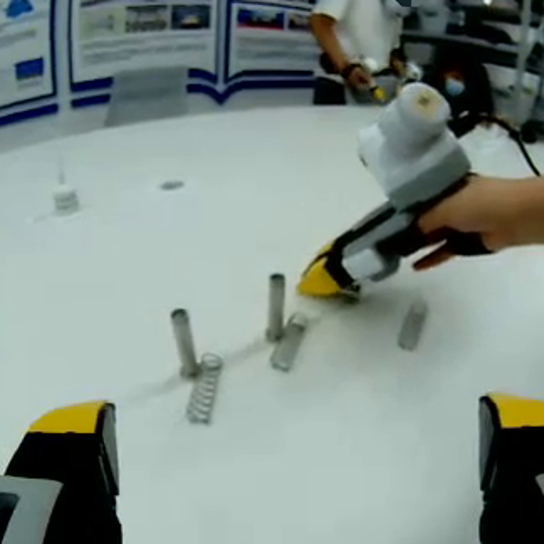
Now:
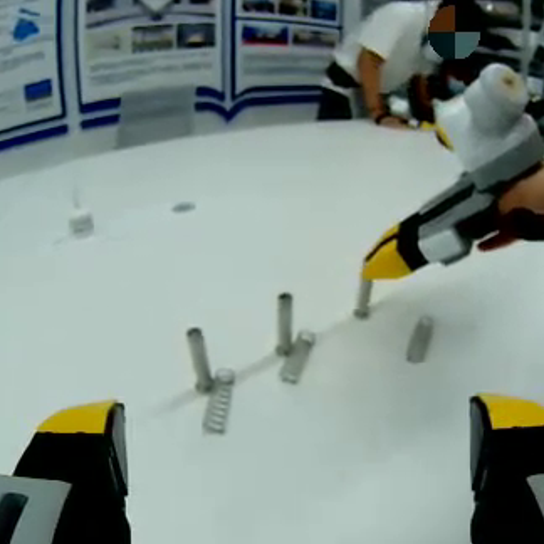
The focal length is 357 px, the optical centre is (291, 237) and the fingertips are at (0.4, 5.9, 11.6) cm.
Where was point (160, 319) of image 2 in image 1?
[144, 301]
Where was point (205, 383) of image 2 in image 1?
[190, 369]
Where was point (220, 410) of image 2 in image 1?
[206, 397]
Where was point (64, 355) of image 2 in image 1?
[46, 338]
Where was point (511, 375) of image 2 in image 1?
[508, 366]
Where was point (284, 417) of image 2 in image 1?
[274, 405]
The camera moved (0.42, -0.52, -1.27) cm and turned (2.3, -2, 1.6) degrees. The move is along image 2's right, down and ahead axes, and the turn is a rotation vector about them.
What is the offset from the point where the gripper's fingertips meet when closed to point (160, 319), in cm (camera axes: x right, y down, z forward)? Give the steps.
In image 1: (144, 301)
Lens distortion: too large to triangulate
Depth by eye ≈ 32.4 cm
Right of the camera ≈ -12.7 cm
Down from the camera ≈ 8.0 cm
Offset = (right, down, depth) - fingertips = (-12.7, 8.0, 32.4) - (0.4, 5.9, 11.6) = (-13.1, 2.1, 20.8) cm
Between the fingers? no
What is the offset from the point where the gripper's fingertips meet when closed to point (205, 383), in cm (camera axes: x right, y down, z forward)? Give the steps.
In image 1: (190, 369)
Lens distortion: too large to triangulate
Depth by eye ≈ 24.7 cm
Right of the camera ≈ -6.4 cm
Down from the camera ≈ 11.0 cm
Offset = (right, down, depth) - fingertips = (-6.4, 11.0, 24.7) - (0.4, 5.9, 11.6) = (-6.8, 5.1, 13.1) cm
Between the fingers? no
